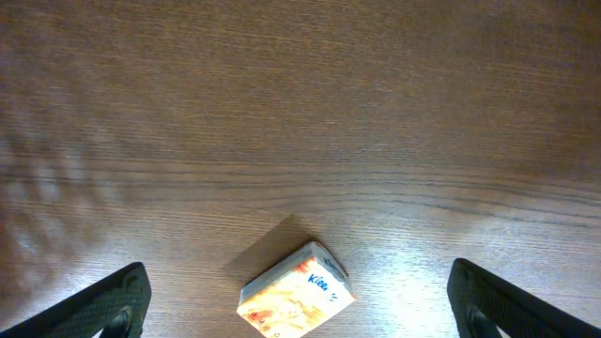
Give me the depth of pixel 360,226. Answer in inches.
9.1 in
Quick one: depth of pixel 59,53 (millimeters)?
181 mm
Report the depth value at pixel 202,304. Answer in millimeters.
249 mm
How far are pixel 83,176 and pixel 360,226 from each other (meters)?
0.200 m
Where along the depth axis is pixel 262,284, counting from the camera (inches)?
8.8 in
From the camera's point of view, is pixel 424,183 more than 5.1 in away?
Yes
